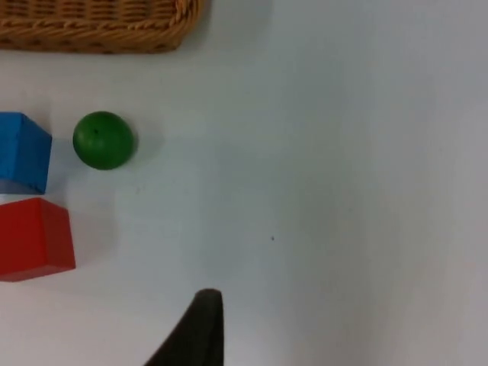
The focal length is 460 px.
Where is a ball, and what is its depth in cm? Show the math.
Pixel: (104, 140)
Edge pixels: (83, 161), (124, 120)
Span in the image = √((124 - 83)² + (161 - 120)²) = 58 px
True span ≈ 4.3 cm
Distance from the camera = focal length × true span / span in the image = 460 × 4.3 / 58 = 34.1 cm
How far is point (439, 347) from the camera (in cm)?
33.6
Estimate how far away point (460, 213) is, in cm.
35.8
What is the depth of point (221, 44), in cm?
40.0
